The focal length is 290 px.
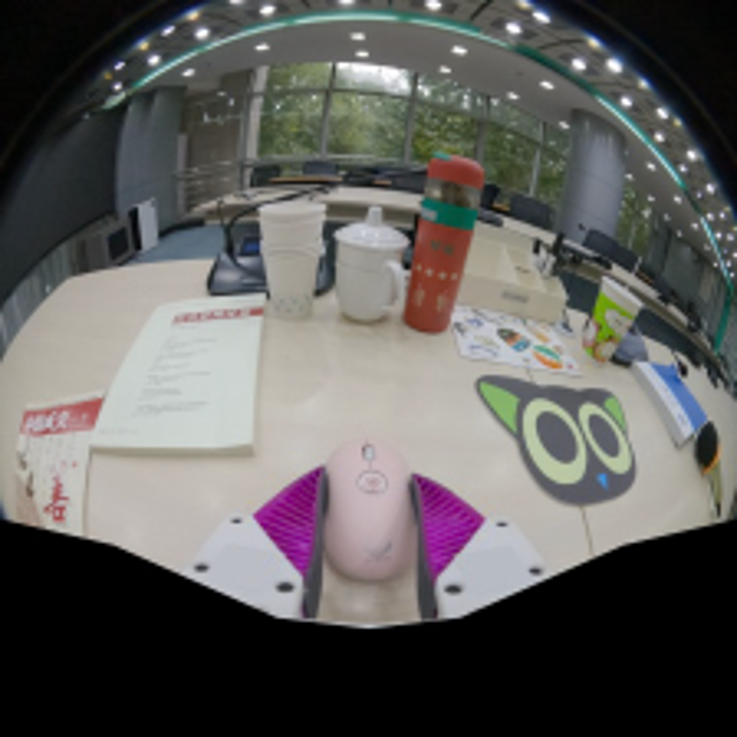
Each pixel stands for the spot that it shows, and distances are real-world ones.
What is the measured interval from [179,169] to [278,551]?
18.064ft

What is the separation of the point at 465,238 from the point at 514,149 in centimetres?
563.6

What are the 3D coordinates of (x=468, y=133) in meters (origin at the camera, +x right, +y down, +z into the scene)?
(1.727, -4.053, 3.452)

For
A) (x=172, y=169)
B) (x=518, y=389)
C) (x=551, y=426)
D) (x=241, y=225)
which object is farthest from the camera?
(x=172, y=169)

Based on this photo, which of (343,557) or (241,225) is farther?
(241,225)

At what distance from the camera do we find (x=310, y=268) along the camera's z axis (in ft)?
1.051

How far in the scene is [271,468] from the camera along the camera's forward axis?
0.651ft

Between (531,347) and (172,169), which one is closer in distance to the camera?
(531,347)

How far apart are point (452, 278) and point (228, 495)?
1.022ft

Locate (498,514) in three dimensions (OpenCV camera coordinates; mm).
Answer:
(99, 113, 183)

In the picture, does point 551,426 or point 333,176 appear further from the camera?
point 333,176

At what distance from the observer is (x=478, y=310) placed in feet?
1.427

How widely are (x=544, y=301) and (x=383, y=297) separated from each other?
0.302 metres

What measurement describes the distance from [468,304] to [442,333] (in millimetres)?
110

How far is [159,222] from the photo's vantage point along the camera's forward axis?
3.183 meters

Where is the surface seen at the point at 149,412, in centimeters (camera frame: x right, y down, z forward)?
(-19.8, 4.1, 20.1)

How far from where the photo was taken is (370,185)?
2.254 meters

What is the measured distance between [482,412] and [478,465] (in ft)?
0.206

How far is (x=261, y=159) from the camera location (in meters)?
3.681

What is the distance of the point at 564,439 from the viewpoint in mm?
243

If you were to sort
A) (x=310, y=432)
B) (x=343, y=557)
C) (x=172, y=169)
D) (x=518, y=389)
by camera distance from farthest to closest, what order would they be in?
(x=172, y=169) → (x=518, y=389) → (x=310, y=432) → (x=343, y=557)

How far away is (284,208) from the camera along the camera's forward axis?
0.889ft

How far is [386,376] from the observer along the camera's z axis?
0.959 feet
